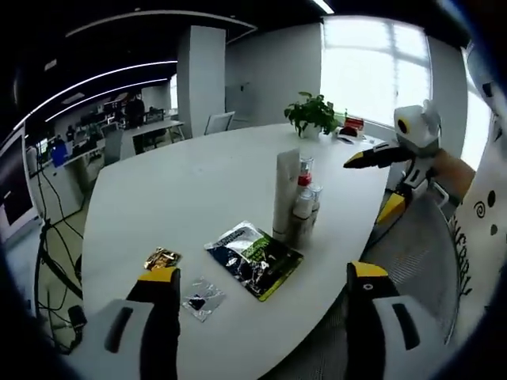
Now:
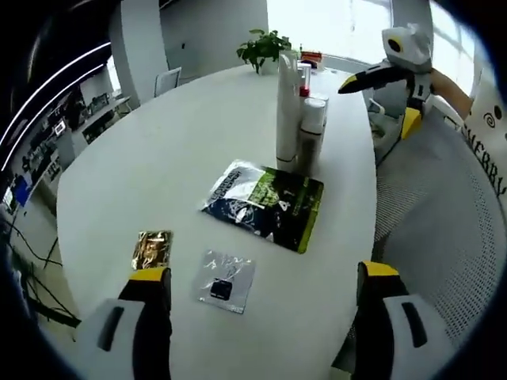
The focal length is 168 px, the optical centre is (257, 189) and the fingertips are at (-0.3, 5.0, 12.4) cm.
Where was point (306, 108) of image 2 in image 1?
[298, 198]
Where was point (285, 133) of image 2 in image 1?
[279, 214]
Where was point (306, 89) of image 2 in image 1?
[307, 179]
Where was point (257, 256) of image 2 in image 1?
[230, 292]
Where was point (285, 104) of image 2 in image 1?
[280, 194]
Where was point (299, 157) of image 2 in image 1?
[288, 232]
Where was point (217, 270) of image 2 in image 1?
[200, 290]
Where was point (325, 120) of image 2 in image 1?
[316, 206]
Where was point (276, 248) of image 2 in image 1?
[245, 292]
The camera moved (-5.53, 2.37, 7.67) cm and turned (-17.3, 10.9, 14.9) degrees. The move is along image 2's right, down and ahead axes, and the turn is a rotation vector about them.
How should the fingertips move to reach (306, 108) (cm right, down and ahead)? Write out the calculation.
Same point in image 1: (298, 198)
Lens distortion: too large to triangulate
Estimated depth ≈ 18.2 cm
Right of the camera ≈ 6.1 cm
Down from the camera ≈ -10.0 cm
Offset = (right, down, depth) - fingertips = (6.1, -10.0, 18.2) - (-0.3, 5.0, 12.4) = (6.4, -15.0, 5.8) cm
Between the fingers? no
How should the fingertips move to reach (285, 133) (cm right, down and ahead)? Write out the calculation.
Same point in image 1: (279, 214)
Lens distortion: small
Corrected for the turn = (279, 214) rotated by (17.3, -10.9, -14.9) degrees = (246, 161)
Shift in x = 246 - 285 = -39 px
Pixels from centre = 246 - 257 = -11 px
Depth = (focal length * move right - pixels from centre * move ahead) / shift = (168 * (-5.53) - (-11) * 7.67) / (-39) = (-929.04 - (-84.37)) / (-39) = -844.67 / (-39) = 21.7 cm
Right of the camera ≈ 3.8 cm
Down from the camera ≈ -7.7 cm
Offset = (right, down, depth) - fingertips = (3.8, -7.7, 21.7) - (-0.3, 5.0, 12.4) = (4.1, -12.7, 9.3) cm
Between the fingers? no
